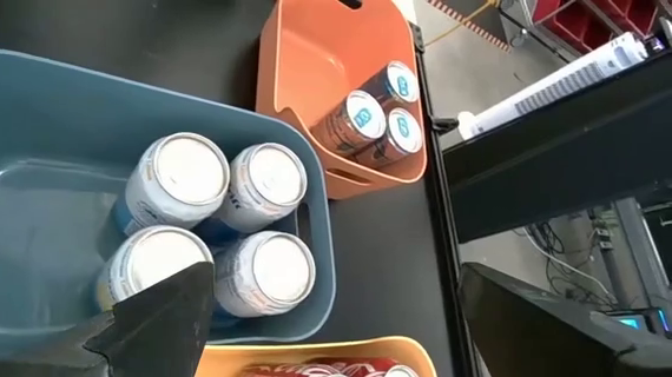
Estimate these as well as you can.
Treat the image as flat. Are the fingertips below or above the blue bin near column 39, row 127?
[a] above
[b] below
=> [b] below
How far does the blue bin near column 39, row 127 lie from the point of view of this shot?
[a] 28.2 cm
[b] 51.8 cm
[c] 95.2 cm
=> [a] 28.2 cm
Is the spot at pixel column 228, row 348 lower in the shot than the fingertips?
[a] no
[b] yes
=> [b] yes
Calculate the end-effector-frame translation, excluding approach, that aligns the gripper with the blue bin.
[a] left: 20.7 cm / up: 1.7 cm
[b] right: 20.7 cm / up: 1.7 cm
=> [a] left: 20.7 cm / up: 1.7 cm
